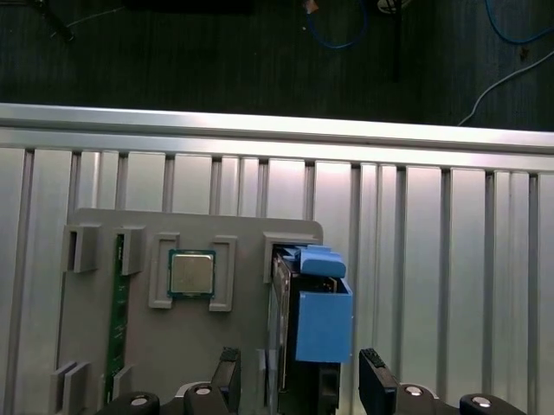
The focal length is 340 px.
Give a pixel on a small square chip, and its distance along the optical axis in centimeters.

x=191, y=273, 26.4cm

Where along the depth axis is the green memory stick, counting from the camera?

25.2cm

How far are the spot at x=299, y=22 and the spot at x=9, y=222 from each other?

108.4cm

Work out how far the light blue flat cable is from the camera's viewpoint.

light blue flat cable not visible

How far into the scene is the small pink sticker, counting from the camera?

can't see any small pink sticker

Depth of the spot at x=41, y=83 from the viewer?

107.2cm

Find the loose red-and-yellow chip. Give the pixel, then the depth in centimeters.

no loose red-and-yellow chip in this image

